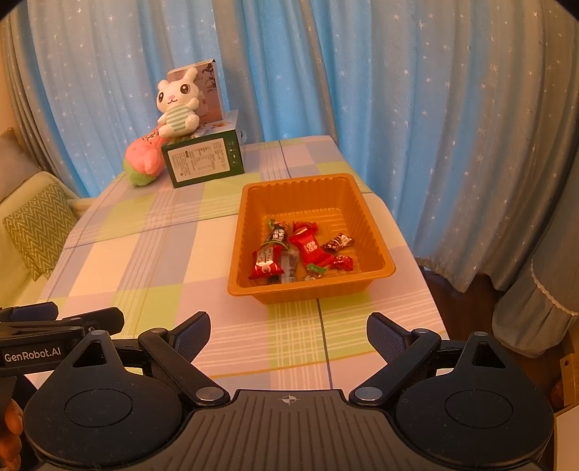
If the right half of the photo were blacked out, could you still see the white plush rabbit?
yes

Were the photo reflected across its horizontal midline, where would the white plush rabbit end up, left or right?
left

